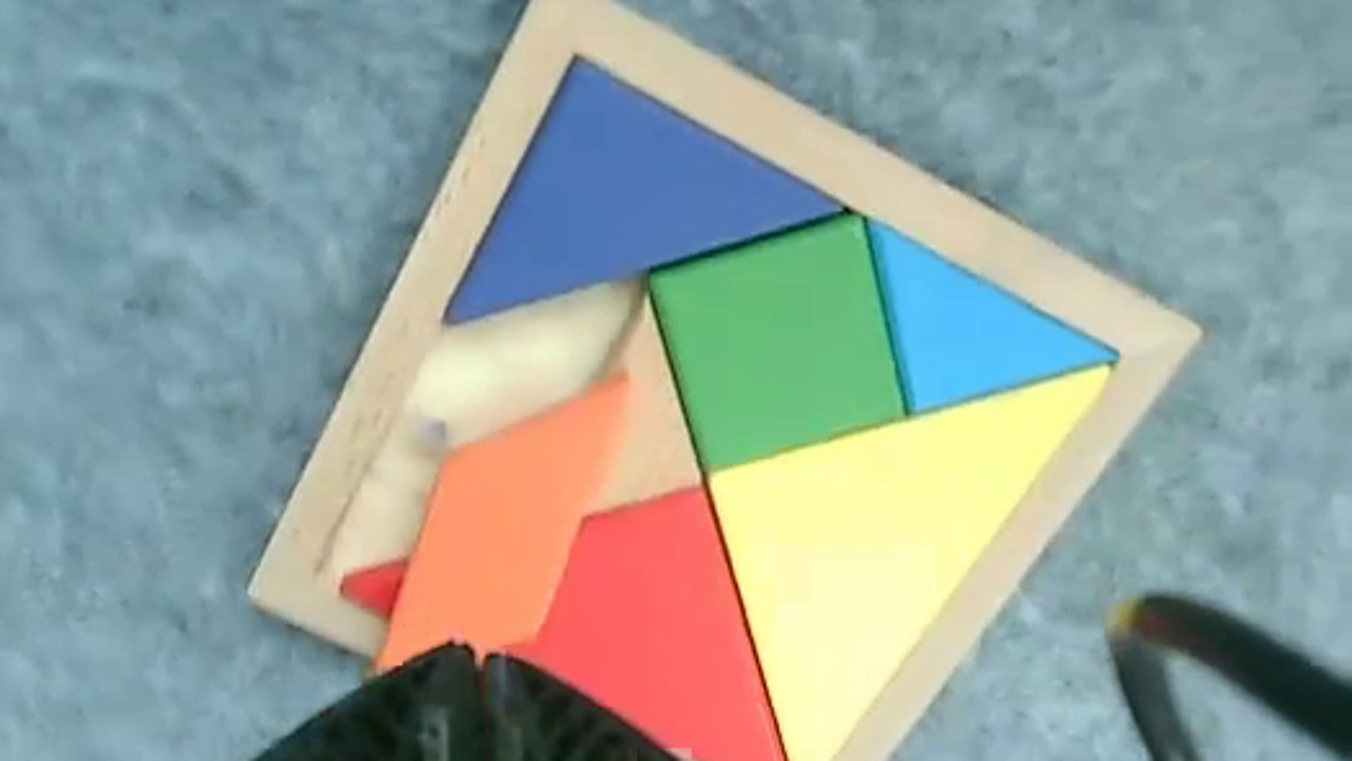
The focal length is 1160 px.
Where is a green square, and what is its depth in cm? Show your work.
Location: (783, 339)
Edge pixels: (675, 373), (883, 313)
Span in pixels = sqrt((883 - 675)^2 + (373 - 313)^2) = 216 px
Physical span: about 3.5 cm
Depth = focal length * physical span / span in pixels = 1160 * 3.5 / 216 = 18.8 cm
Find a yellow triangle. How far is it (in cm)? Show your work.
Location: (875, 550)
Edge pixels: (782, 454), (957, 581)
Span in pixels = sqrt((957 - 782)^2 + (581 - 454)^2) = 216 px
Physical span: about 4.0 cm
Depth = focal length * physical span / span in pixels = 1160 * 4.0 / 216 = 21.5 cm
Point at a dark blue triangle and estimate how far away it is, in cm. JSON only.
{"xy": [605, 189], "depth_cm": 18.4}
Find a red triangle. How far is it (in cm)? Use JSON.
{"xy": [643, 617], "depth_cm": 20.9}
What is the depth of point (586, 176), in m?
0.184
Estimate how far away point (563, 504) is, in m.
0.203
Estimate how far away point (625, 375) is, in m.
0.194
